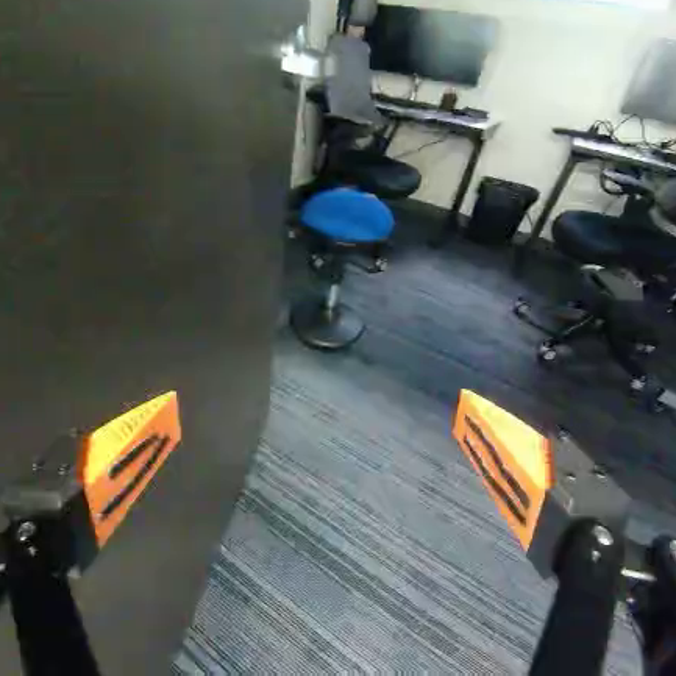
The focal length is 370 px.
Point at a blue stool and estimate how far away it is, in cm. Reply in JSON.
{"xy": [345, 219], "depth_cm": 126.3}
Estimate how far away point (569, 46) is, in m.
2.110
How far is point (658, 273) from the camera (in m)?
1.379
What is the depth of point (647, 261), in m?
1.369
